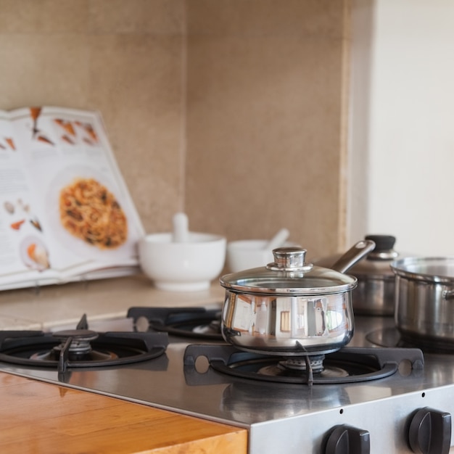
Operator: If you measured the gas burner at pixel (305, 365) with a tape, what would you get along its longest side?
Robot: In real life, the gas burner at pixel (305, 365) is about 1ft long.
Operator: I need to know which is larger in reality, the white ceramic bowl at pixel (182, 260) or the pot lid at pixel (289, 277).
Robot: By real-world size, the winner out of the white ceramic bowl at pixel (182, 260) and the pot lid at pixel (289, 277) is the pot lid.
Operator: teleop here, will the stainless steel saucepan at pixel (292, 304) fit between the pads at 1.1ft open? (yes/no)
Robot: yes
